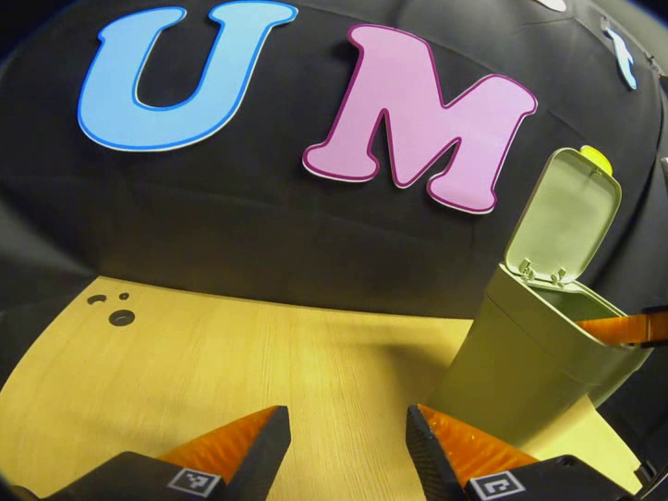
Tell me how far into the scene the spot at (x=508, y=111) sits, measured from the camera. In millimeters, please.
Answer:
401 mm.
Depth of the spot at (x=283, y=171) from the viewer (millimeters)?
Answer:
432 mm.
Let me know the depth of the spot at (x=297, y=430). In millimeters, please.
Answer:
306 mm.
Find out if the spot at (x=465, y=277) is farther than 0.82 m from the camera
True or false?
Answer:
False.
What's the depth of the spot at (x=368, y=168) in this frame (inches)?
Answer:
17 in.
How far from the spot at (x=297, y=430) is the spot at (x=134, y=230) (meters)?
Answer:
0.46 m.
